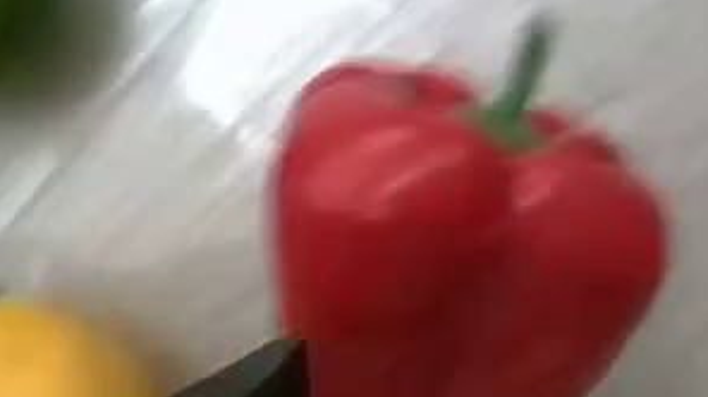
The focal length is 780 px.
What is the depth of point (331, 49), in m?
0.171
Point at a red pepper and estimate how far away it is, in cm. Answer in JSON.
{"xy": [472, 226], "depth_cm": 10.3}
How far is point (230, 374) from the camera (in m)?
0.092
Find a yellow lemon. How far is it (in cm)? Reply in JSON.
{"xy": [5, 386], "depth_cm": 12.3}
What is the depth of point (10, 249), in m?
0.169
